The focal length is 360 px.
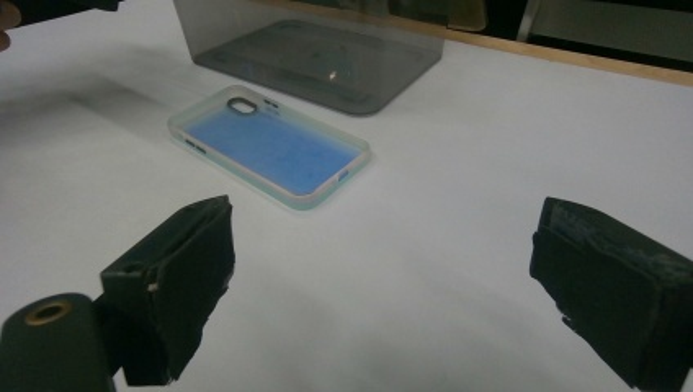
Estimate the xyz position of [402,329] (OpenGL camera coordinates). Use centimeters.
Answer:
(2.5, -5.9, -15.7)

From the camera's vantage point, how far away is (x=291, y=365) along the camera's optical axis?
147 millimetres

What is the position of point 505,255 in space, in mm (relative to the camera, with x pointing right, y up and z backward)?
(84, -32, -185)

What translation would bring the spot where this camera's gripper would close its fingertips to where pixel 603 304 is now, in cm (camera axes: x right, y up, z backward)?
(4.2, -1.5, 4.3)

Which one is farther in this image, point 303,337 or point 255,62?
point 255,62

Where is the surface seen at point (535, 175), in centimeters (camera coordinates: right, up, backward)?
(12.4, 1.3, -23.2)

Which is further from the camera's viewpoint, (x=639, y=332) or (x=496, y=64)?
(x=496, y=64)

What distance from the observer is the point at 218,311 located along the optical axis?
16.5cm

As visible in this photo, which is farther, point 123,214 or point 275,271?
point 123,214

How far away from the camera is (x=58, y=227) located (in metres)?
0.203

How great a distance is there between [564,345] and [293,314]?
119 mm

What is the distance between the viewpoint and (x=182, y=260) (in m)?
0.067

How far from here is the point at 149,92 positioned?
324mm

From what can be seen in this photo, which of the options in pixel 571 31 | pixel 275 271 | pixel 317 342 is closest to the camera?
pixel 317 342

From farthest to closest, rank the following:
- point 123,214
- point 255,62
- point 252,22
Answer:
1. point 255,62
2. point 252,22
3. point 123,214

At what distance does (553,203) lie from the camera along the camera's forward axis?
0.272 ft

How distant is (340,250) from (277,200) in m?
0.056

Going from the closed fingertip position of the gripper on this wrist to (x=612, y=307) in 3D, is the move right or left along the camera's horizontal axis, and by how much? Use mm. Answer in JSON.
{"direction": "right", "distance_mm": 42}

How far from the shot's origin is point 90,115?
29.5 centimetres

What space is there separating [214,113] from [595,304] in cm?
29.0

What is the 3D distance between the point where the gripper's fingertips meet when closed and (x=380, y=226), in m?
0.091

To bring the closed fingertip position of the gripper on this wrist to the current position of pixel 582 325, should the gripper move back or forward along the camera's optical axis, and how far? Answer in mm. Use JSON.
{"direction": "back", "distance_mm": 37}

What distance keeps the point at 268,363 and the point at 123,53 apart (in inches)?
15.76

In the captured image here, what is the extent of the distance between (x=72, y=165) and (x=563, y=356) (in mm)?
311

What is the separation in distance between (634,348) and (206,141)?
263 millimetres

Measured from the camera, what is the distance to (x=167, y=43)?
41.5 cm

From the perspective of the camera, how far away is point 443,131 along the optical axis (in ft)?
0.891
